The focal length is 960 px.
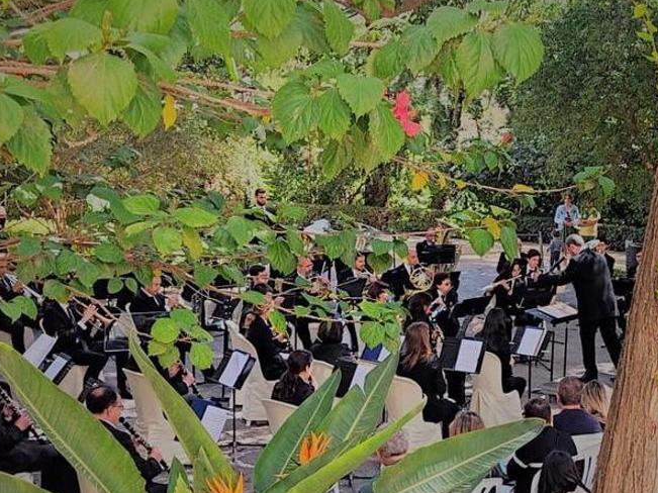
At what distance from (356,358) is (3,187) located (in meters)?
5.08

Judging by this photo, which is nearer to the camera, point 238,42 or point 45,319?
point 238,42

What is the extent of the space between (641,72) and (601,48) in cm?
70

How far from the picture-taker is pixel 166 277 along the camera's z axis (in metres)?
4.92

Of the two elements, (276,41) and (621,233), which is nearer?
(276,41)

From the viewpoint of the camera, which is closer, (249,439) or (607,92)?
(249,439)

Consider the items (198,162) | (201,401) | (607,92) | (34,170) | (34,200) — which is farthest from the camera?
(198,162)

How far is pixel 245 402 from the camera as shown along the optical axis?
947 cm

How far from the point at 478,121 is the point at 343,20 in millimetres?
24466

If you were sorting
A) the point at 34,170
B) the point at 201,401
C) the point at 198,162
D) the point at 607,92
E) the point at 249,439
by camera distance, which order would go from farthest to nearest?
1. the point at 198,162
2. the point at 607,92
3. the point at 249,439
4. the point at 201,401
5. the point at 34,170

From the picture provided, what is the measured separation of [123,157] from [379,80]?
139 inches

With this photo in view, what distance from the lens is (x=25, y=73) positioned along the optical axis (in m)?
2.35

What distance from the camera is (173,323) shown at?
3.62m

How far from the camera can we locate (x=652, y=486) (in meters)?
3.51

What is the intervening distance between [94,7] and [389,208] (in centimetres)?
2451

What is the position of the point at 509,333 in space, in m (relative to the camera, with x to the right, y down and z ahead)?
(1.83, 0.88, 9.66)

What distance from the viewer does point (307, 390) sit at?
7.62 m

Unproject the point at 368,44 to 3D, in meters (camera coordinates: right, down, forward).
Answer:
(0.10, -0.52, 2.46)

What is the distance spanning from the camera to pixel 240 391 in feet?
31.9

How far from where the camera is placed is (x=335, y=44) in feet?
6.86

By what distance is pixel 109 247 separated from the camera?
4.00 meters

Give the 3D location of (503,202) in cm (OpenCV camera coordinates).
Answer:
(451, -113, 2465)

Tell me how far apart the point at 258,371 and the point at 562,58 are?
8.71 metres
